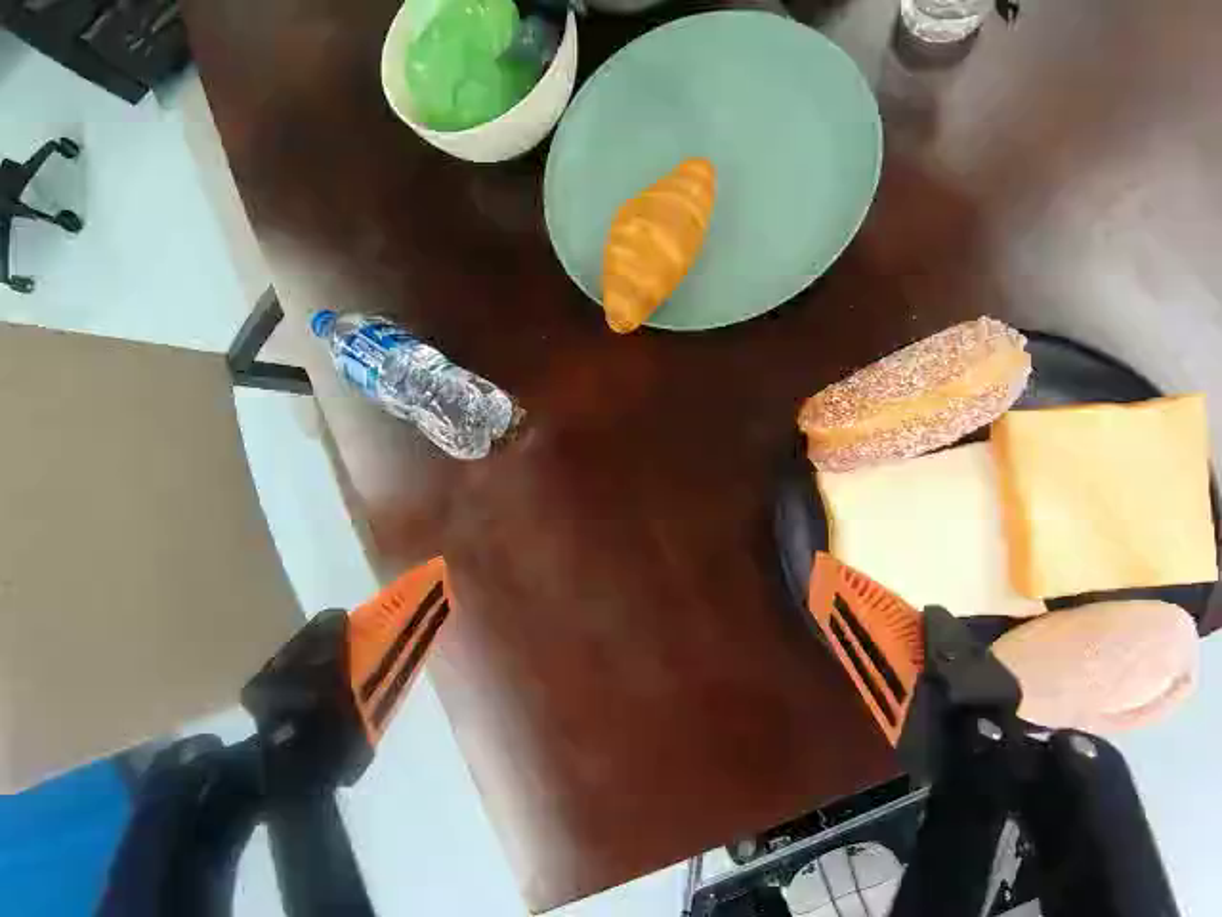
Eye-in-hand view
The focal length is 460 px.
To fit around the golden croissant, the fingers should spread 0.064 m.
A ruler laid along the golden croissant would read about 0.131 m.
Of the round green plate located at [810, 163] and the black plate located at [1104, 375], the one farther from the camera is the round green plate.
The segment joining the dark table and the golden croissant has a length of 0.170 m.
